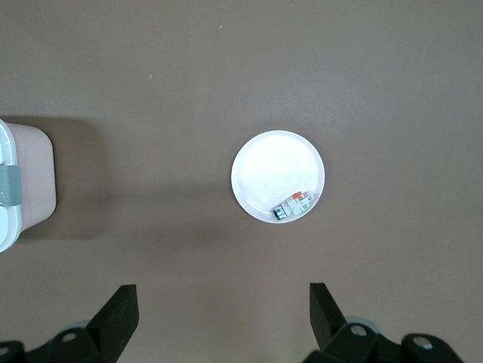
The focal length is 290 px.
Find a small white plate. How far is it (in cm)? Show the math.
Position in the image: (277, 165)
Endpoints: (231, 176), (324, 176)
Apparent size = 324 - 231 = 93 px
Real size ≈ 18.5 cm
Distance = focal length · real size / apparent size = 290 · 18.5 / 93 = 57.7 cm
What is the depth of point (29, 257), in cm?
63.7
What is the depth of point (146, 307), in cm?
64.4
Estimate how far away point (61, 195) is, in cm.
61.5
